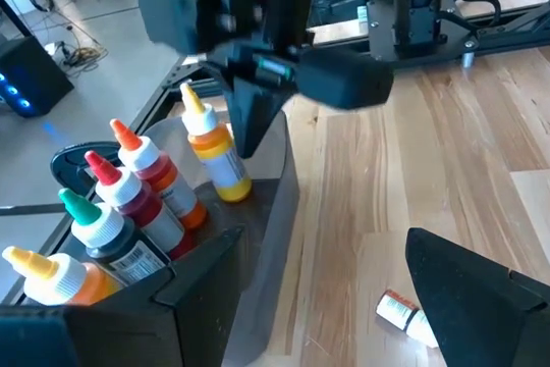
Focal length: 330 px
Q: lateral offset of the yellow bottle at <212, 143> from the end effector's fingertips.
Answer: left by 8.6 centimeters
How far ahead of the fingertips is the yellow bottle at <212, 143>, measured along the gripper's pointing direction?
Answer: 17.1 centimeters
